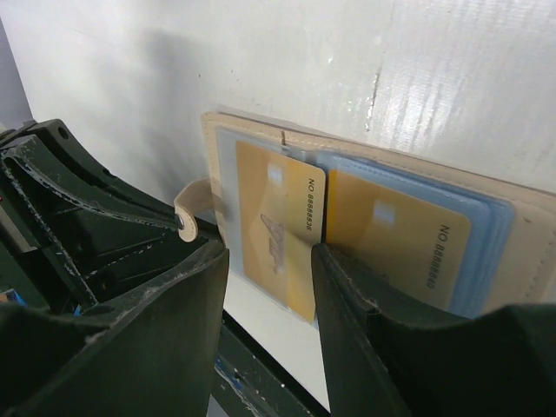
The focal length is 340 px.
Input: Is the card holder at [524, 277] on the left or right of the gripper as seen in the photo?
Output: Right.
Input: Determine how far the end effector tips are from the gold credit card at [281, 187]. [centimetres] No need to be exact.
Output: 3 cm.
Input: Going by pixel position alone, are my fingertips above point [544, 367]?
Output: Yes.
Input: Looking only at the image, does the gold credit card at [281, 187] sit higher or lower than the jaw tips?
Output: Higher.
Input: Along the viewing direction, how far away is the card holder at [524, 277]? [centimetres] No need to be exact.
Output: 10 cm.
